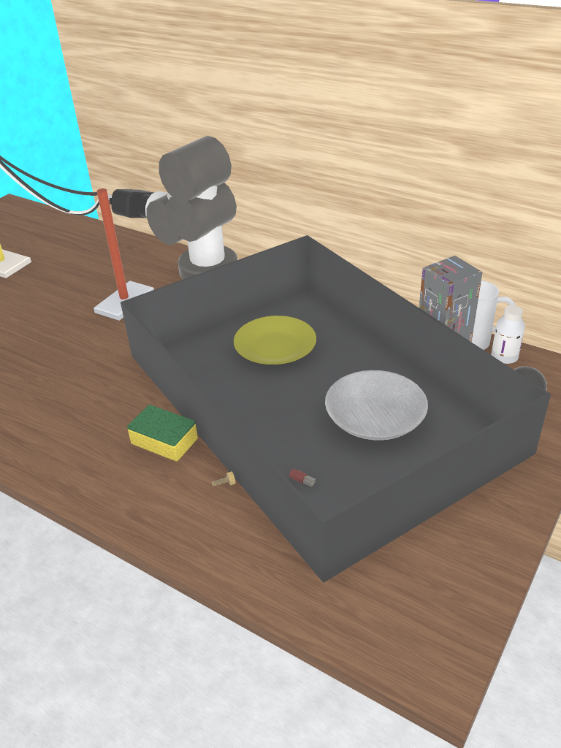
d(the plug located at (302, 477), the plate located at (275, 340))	36 centimetres
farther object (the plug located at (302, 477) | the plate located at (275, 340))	The plate
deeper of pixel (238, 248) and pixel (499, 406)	Pixel (238, 248)
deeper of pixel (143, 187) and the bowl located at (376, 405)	Pixel (143, 187)
